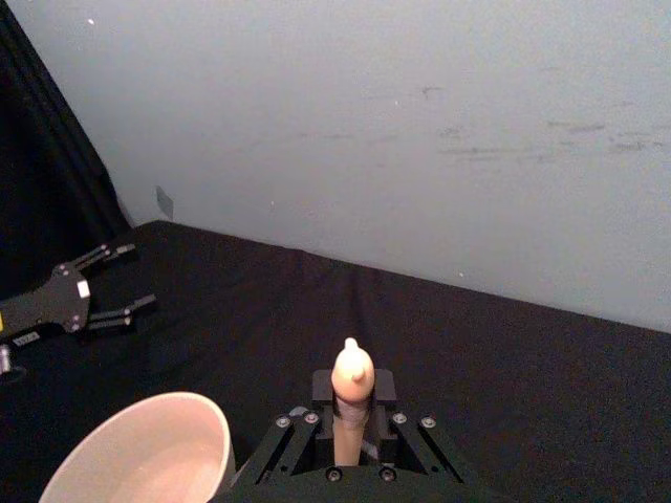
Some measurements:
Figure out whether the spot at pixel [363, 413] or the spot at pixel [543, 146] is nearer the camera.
spot at pixel [363, 413]
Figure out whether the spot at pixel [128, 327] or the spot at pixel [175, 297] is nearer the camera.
spot at pixel [128, 327]
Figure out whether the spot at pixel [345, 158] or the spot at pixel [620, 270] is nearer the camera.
spot at pixel [620, 270]
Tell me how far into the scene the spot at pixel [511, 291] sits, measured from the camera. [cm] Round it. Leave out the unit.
44
